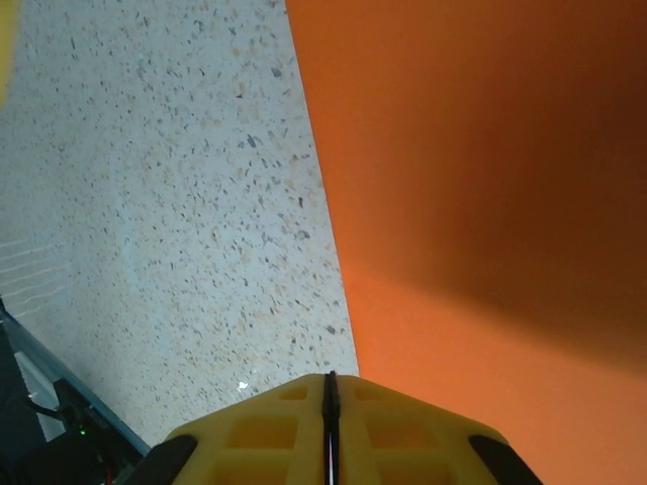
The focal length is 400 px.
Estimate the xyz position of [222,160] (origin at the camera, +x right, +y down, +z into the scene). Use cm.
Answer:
(-4.0, -3.4, 15.6)

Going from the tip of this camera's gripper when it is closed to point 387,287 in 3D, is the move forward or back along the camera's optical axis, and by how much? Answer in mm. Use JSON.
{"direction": "forward", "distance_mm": 28}

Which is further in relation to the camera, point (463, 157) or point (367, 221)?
point (367, 221)

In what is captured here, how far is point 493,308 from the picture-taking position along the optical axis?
10.2cm

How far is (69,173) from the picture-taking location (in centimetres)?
25.7

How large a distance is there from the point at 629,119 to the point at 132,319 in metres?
0.276

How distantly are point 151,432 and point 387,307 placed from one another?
28.0 cm

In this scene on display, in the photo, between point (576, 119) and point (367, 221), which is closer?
point (576, 119)

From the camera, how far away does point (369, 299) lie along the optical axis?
0.127m

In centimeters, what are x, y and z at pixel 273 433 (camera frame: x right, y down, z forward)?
(-0.9, 3.3, 7.0)

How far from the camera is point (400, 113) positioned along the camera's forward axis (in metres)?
0.102

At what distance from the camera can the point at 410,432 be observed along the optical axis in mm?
70

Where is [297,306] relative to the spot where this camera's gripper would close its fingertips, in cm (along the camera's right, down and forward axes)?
(-1.2, -1.1, 6.2)

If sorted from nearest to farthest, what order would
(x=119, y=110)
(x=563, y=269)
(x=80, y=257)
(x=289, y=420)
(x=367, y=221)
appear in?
(x=289, y=420) < (x=563, y=269) < (x=367, y=221) < (x=119, y=110) < (x=80, y=257)

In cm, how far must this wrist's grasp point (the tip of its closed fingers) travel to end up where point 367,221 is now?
5.0

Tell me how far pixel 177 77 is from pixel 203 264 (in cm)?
8.2

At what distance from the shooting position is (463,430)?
6.3 cm

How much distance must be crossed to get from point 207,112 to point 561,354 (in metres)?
0.142

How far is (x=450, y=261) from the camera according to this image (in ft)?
0.345

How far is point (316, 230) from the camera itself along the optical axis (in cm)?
13.6

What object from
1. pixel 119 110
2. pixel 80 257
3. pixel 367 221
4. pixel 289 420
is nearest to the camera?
pixel 289 420

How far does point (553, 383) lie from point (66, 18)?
261 mm

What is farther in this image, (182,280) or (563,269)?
(182,280)

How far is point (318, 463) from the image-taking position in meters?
0.055

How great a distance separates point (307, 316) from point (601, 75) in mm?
115

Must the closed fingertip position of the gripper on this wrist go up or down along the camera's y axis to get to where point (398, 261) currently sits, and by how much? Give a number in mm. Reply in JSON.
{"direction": "up", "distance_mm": 30}

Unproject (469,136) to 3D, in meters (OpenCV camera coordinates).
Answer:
(0.034, -0.026, 0.093)
